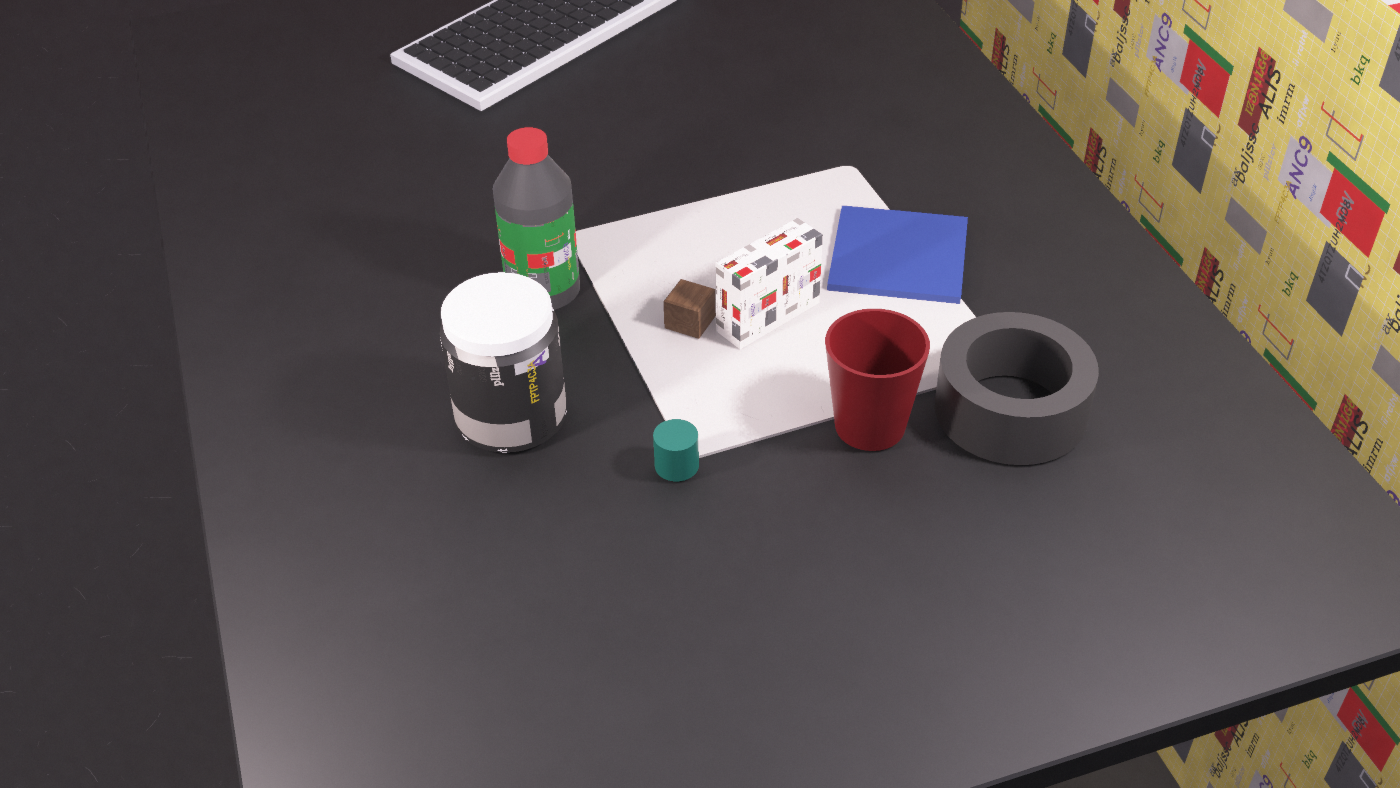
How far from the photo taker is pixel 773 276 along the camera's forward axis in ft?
3.820

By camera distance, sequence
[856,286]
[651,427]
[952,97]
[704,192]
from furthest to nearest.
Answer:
[952,97]
[704,192]
[856,286]
[651,427]

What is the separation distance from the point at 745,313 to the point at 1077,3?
723mm

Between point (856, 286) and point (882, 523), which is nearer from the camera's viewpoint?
point (882, 523)

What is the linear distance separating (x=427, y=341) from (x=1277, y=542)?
25.44 inches

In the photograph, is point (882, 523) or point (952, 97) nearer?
point (882, 523)

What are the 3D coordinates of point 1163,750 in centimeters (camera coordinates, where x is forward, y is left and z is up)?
(188.6, -57.3, -44.1)

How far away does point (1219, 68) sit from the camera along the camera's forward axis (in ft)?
4.748

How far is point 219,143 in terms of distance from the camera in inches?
55.41

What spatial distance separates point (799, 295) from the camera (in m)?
1.201

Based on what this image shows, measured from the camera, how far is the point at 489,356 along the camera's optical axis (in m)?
1.048

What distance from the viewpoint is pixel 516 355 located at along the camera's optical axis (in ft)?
3.445

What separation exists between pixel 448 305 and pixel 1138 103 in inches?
33.89

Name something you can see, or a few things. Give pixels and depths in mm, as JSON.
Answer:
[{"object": "jar", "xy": [503, 362], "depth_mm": 1048}, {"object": "cylinder", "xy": [676, 450], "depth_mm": 1066}]

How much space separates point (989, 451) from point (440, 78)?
26.65 inches

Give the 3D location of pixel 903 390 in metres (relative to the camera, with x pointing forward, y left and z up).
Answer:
(1.059, -0.141, 0.002)

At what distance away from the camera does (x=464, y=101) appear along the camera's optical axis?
1448mm

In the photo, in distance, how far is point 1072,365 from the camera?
1.098 metres
